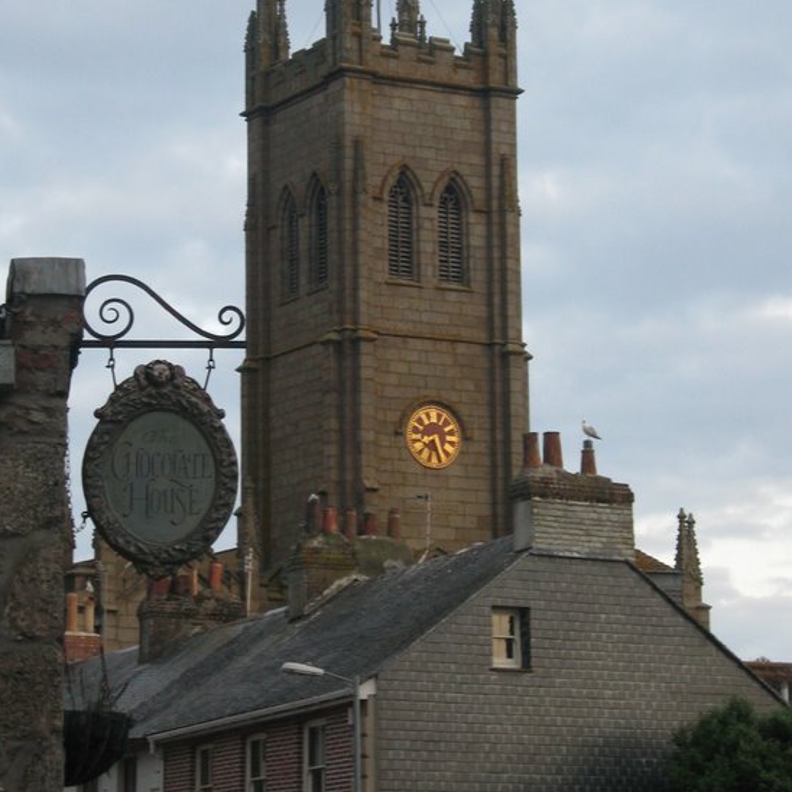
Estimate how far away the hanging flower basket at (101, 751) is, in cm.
1153.1
